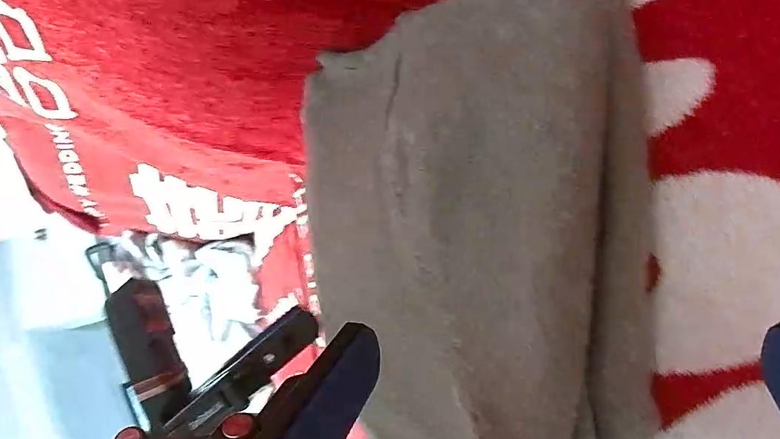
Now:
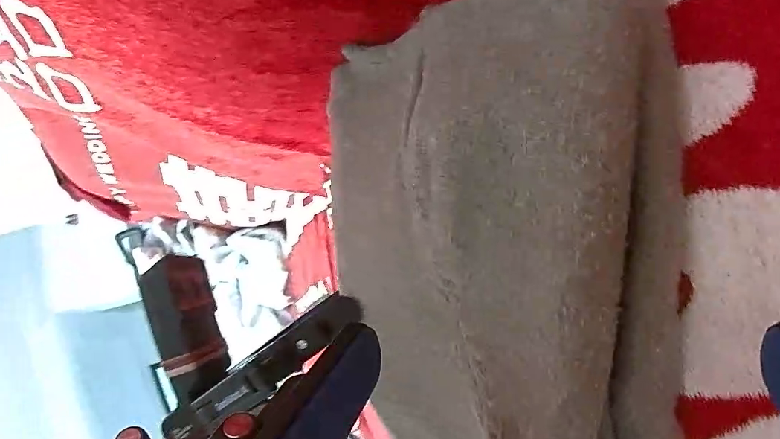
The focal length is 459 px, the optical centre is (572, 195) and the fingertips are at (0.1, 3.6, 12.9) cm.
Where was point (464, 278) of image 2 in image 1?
[446, 269]
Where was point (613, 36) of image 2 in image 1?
[583, 36]
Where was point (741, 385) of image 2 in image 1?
[712, 359]
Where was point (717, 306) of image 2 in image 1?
[684, 284]
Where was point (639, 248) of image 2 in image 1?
[611, 232]
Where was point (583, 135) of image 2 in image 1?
[557, 127]
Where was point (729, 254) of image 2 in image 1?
[693, 233]
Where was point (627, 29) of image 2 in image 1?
[596, 30]
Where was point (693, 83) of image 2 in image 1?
[656, 79]
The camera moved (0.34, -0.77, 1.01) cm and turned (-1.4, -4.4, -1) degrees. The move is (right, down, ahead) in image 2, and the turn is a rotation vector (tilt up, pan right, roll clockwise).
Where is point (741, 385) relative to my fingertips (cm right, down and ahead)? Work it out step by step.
Same point in image 1: (712, 359)
Lens distortion: too large to triangulate
Estimated depth ≈ 12.8 cm
Right of the camera ≈ 5.3 cm
Down from the camera ≈ 5.9 cm
From the fingertips = (right, down, depth) - fingertips = (5.3, 5.9, 12.8) - (0.1, 3.6, 12.9) = (5.2, 2.3, -0.1) cm
Between the fingers? no
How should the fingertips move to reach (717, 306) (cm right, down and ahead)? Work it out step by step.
Same point in image 1: (684, 284)
Lens distortion: too large to triangulate
Estimated depth ≈ 13.5 cm
Right of the camera ≈ 4.5 cm
Down from the camera ≈ 3.5 cm
From the fingertips = (right, down, depth) - fingertips = (4.5, 3.5, 13.5) - (0.1, 3.6, 12.9) = (4.4, -0.1, 0.6) cm
Between the fingers? maybe
